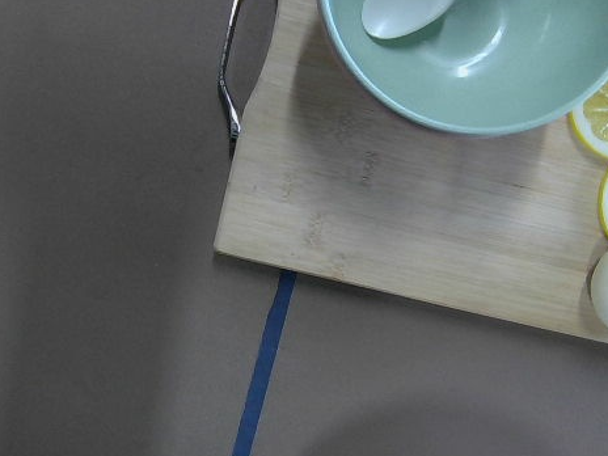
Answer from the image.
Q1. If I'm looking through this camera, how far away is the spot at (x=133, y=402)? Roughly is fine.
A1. about 34 centimeters

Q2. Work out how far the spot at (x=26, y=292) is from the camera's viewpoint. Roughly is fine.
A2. about 33 centimeters

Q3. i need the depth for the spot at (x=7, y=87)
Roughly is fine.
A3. about 32 centimeters

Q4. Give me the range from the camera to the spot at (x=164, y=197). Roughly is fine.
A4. about 33 centimeters

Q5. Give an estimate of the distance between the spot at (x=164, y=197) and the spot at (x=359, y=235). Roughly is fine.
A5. about 11 centimeters

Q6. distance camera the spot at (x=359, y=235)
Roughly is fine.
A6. about 33 centimeters

